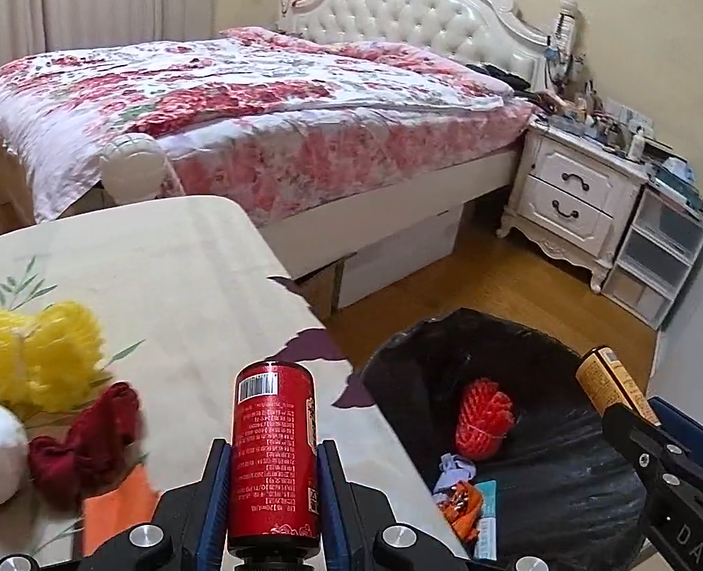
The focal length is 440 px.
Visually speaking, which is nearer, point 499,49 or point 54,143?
point 54,143

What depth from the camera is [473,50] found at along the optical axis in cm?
194.6

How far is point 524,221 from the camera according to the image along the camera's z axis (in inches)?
71.19

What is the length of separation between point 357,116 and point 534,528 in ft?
2.695

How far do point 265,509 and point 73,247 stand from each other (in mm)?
293

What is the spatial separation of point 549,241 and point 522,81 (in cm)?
72.3

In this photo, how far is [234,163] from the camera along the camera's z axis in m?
0.680

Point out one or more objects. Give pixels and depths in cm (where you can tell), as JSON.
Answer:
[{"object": "floral-cloth table", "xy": [146, 272], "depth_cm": 27.5}, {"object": "yellow mesh wad", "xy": [30, 352]}, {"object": "dark red wad", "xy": [86, 448], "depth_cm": 14.1}, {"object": "red bottle", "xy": [274, 456], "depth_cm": 9.8}]

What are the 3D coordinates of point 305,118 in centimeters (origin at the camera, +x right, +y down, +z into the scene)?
(-7.7, -31.9, 78.6)

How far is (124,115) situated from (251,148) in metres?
0.218

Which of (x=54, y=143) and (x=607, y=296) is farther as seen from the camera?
(x=607, y=296)

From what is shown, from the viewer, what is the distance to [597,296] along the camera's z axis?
65.42 inches

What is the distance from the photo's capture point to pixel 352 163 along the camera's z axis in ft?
3.020

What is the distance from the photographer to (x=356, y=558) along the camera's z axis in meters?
0.069

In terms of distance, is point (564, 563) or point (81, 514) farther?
point (564, 563)

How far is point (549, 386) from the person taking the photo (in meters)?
0.396

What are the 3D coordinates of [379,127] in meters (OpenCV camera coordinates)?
(0.072, -0.352, 0.930)

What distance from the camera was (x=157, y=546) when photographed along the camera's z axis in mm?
63
